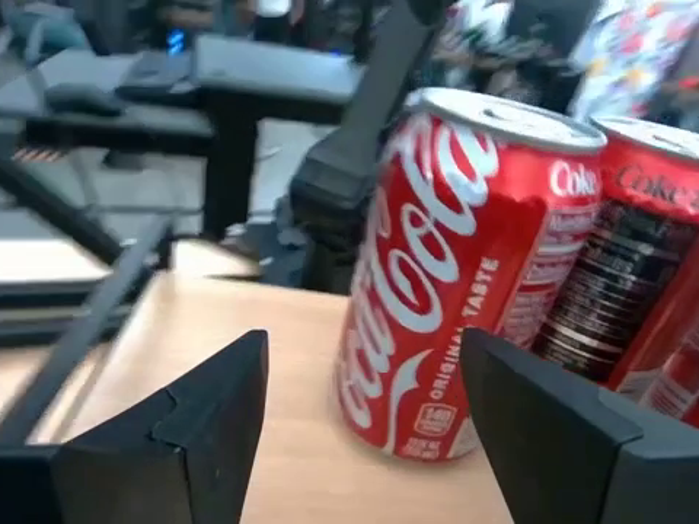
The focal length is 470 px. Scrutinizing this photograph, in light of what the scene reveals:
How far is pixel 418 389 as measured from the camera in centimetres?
15.9

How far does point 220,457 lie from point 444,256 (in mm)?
88

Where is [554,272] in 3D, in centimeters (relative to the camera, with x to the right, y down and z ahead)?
(6.0, 0.3, 14.2)

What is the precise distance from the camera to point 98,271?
1.558 ft

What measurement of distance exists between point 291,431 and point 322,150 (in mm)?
290

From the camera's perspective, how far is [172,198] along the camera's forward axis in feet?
8.40

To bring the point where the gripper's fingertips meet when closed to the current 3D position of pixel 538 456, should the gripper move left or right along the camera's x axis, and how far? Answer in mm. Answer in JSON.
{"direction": "right", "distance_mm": 25}

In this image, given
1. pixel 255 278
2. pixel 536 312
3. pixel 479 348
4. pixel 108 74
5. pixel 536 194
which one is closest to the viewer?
pixel 479 348

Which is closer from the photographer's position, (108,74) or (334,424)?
(334,424)

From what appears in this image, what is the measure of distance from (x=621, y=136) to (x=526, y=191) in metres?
0.05

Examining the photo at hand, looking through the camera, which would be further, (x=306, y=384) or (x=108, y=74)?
(x=108, y=74)

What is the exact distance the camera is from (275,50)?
3.619 ft

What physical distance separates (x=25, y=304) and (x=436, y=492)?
1.284ft

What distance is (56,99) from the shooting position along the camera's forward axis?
696 mm

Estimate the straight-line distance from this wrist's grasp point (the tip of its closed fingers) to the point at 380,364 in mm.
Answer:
56

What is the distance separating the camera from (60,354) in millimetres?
144

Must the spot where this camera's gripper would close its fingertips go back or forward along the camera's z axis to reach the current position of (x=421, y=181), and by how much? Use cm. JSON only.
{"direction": "forward", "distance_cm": 2.5}

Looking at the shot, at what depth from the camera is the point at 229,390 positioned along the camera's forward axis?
74 millimetres

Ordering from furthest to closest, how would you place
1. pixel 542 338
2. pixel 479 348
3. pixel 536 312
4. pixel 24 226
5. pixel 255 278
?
1. pixel 24 226
2. pixel 255 278
3. pixel 542 338
4. pixel 536 312
5. pixel 479 348

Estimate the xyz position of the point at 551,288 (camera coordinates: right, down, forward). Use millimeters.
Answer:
(61, 8, 146)

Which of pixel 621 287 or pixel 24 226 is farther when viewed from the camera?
pixel 24 226

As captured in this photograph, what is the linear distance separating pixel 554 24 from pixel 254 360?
4.86 meters

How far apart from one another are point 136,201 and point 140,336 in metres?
2.50

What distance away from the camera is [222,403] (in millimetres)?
70

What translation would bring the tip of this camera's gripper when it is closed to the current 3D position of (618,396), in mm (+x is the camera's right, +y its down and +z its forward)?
(35, 1, -37)

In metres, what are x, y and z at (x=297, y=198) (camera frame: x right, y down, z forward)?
(-0.047, -0.057, 0.426)

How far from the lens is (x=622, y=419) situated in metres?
0.07
